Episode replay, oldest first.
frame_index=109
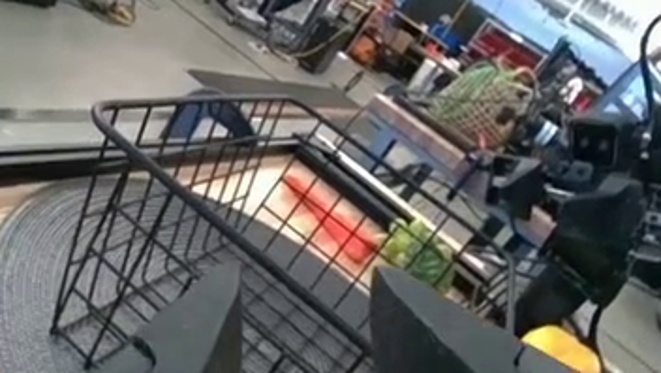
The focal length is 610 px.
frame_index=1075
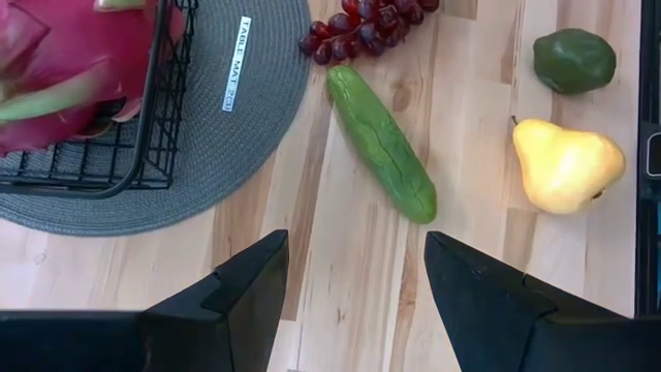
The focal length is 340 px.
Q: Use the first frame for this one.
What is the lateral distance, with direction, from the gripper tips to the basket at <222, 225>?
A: left 2.6 centimeters
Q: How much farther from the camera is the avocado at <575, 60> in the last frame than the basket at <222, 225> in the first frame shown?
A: 5.9 centimeters
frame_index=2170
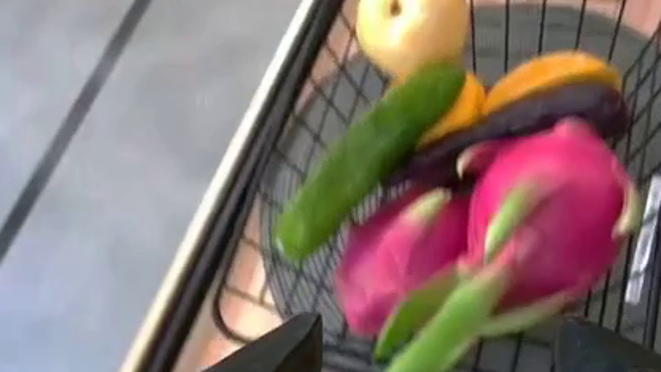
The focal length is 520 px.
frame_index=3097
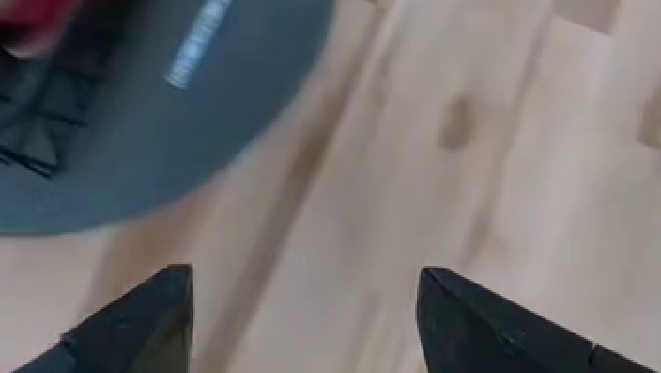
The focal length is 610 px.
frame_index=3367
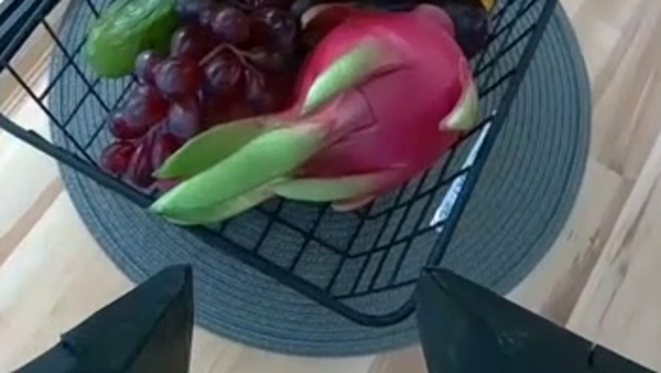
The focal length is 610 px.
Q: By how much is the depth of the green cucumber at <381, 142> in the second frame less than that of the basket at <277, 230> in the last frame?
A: 10.5 centimeters
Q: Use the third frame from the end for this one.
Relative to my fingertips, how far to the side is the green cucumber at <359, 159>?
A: left 3.6 centimeters
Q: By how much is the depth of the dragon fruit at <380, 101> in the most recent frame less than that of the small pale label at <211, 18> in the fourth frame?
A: 10.0 centimeters
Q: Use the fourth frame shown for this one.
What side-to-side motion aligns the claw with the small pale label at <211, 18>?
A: left 4.1 centimeters
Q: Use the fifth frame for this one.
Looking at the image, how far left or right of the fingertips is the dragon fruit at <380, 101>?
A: right 4.1 centimeters
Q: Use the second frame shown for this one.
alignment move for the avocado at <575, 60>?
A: right 20.8 centimeters and up 6.3 centimeters
